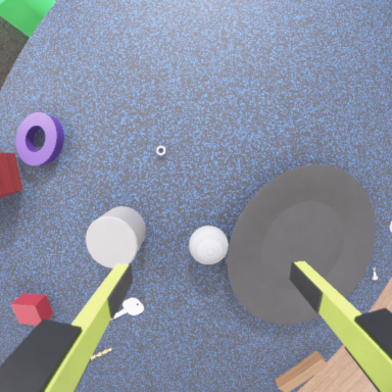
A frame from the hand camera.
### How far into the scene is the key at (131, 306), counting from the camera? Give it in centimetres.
Roughly 29.0 cm

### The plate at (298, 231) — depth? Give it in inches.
Roughly 11.1 in

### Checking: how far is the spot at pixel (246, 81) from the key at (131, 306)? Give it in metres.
Roughly 0.317 m

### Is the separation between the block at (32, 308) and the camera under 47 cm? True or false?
True

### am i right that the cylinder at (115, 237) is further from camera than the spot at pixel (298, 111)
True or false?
False

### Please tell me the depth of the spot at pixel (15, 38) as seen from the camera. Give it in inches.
Roughly 12.8 in

